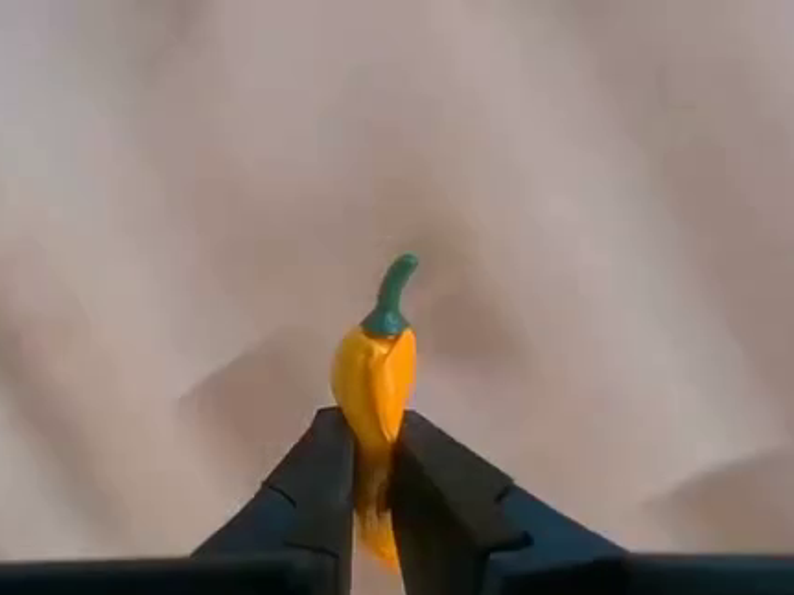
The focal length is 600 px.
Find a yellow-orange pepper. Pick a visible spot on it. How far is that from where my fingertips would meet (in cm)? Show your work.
Where the fingertips would meet: at (383, 433), depth ≈ 10.9 cm
Yellow-orange pepper: at (376, 378), depth ≈ 10.2 cm
Forward = object depth - fingertip depth = 10.2 - 10.9 = -0.7 cm
Right of the fingertips ≈ -0.2 cm
Down from the fingertips ≈ -1.1 cm
Distance = sqrt(forward^2 + right^2 + down^2) = sqrt((-0.7)^2 + (-0.2)^2 + (-1.1)^2) = 1.3 cm
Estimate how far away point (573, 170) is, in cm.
15.1
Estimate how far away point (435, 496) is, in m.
0.074
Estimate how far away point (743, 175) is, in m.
0.148
